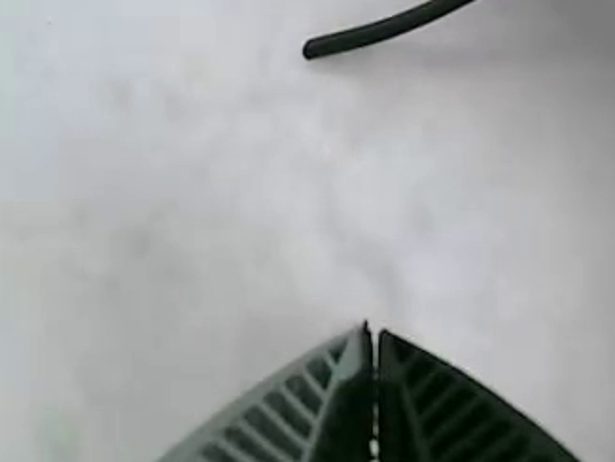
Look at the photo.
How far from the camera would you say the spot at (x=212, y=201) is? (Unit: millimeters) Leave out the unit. 194
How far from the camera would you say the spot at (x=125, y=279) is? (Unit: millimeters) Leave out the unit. 204
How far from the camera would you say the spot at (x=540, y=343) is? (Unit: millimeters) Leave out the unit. 153
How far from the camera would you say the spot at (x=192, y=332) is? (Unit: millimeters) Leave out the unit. 194
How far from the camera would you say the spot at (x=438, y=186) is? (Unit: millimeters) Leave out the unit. 166
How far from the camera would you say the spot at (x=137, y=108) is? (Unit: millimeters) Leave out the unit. 206
